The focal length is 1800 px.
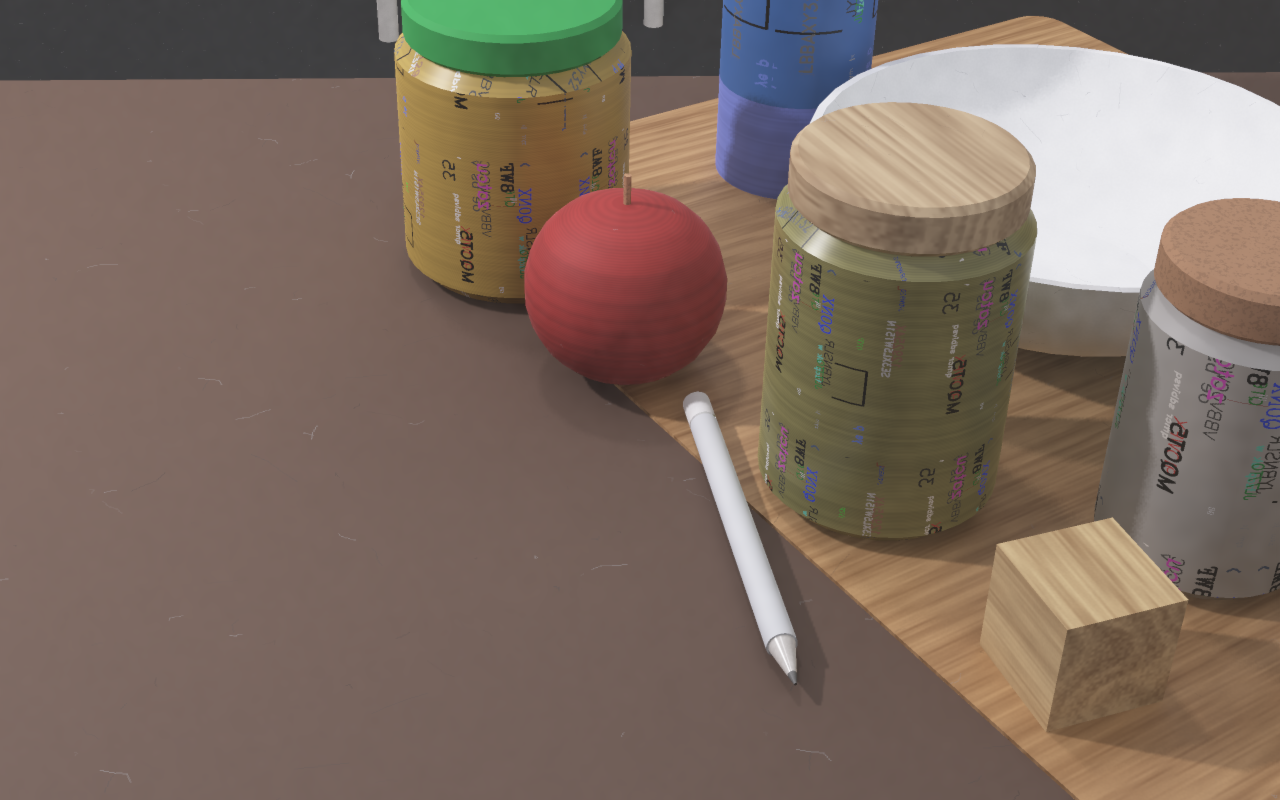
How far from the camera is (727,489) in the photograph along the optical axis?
0.547m

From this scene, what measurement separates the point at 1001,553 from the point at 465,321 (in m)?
0.235

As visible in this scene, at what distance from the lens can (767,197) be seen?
28.30 inches

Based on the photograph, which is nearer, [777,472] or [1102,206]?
[777,472]

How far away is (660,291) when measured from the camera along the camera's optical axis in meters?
0.569

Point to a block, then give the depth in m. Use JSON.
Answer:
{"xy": [1081, 623], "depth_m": 0.459}

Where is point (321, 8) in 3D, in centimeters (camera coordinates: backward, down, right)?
(-262.1, -57.1, -46.4)

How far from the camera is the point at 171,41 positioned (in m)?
2.514

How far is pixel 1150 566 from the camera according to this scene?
1.568ft

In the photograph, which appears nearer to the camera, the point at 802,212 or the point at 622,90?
the point at 802,212

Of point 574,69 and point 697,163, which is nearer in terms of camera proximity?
point 574,69

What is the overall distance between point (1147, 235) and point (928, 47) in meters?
0.196

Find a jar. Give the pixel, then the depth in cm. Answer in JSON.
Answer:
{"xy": [894, 317], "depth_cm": 49.0}

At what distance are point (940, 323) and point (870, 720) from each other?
0.109 m

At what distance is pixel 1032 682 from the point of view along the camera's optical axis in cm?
47.9

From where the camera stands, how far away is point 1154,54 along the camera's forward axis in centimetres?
254.8

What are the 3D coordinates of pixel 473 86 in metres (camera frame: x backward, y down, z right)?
(-0.598, -0.104, -0.055)

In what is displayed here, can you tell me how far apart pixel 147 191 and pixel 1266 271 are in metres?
0.437

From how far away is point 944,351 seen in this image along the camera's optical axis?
1.631 ft
